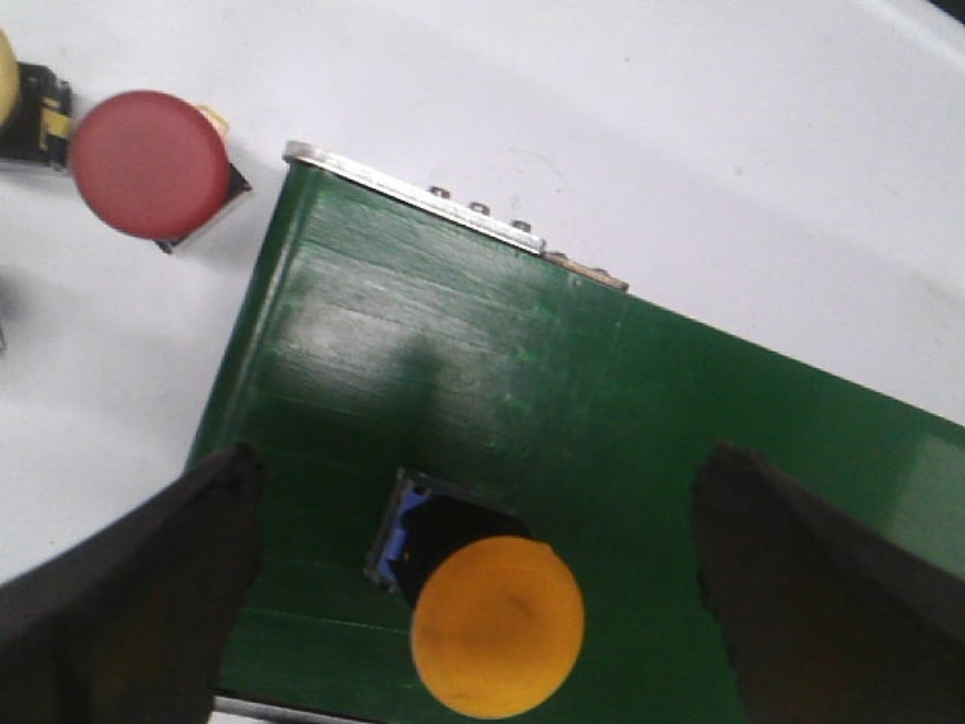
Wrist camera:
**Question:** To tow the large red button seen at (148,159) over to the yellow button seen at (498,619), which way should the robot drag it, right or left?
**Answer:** right

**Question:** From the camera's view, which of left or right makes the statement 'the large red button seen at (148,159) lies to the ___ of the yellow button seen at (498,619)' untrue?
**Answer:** right

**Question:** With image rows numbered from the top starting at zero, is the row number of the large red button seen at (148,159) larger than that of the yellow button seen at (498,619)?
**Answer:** no

